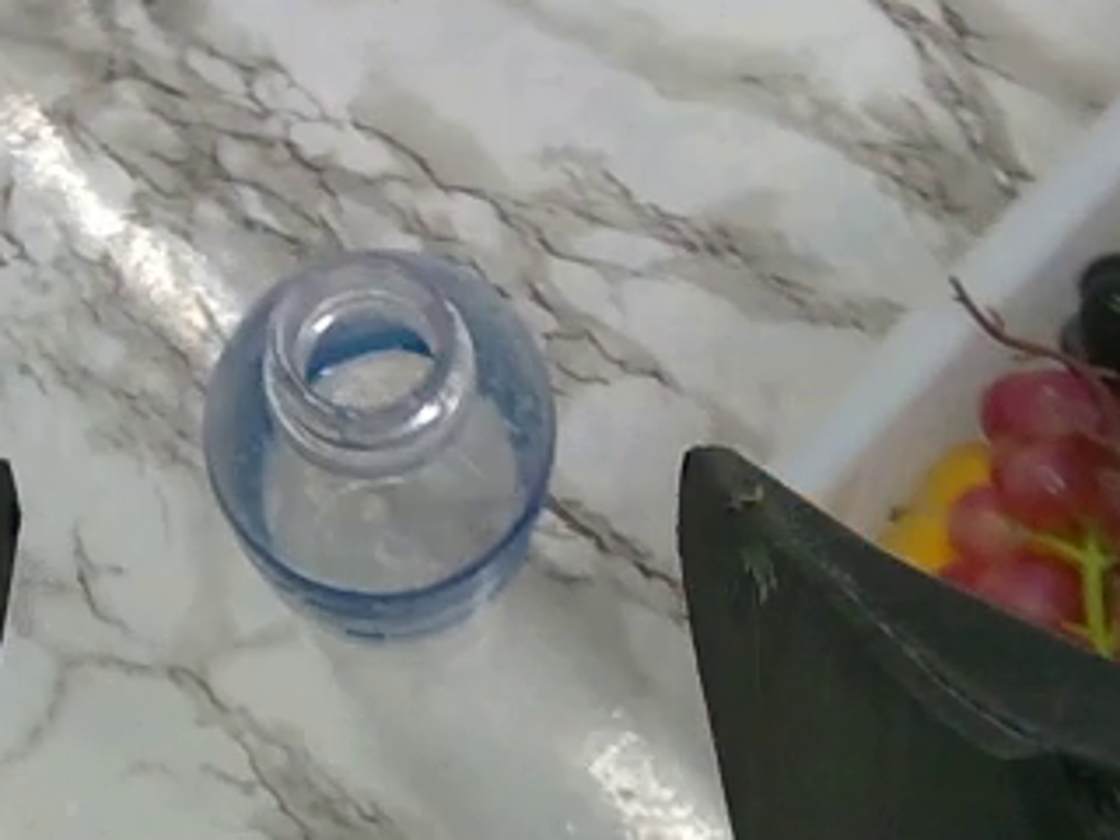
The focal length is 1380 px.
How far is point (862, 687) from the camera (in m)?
0.090
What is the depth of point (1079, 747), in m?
0.070
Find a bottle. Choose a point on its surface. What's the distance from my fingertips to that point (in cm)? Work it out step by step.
Where the fingertips would meet: at (341, 487), depth ≈ 14.9 cm
Bottle: at (376, 421), depth ≈ 19.4 cm
Forward = object depth - fingertip depth = 19.4 - 14.9 = 4.5 cm
Right of the fingertips ≈ 0.3 cm
Down from the fingertips ≈ -0.3 cm
Distance = √(forward² + right² + down²) = √(4.5² + 0.3² + (-0.3)²) = 4.5 cm
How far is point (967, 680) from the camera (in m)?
0.084
